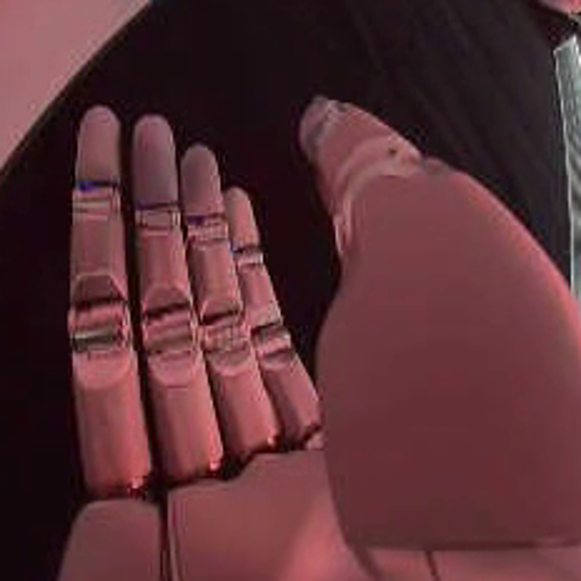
| front-most of the surface at column 76, row 81, the surface at column 63, row 43 | surface at column 63, row 43 |
| greater camera distance (the surface at column 81, row 46, the surface at column 138, row 1) | surface at column 138, row 1 |
| depth of the surface at column 108, row 3 (centimetres) | 15.7 |
| the surface at column 48, row 96 depth from viewpoint (centimetres) | 15.9 |
| the surface at column 66, row 61 camera depth (centimetres) | 15.5 |
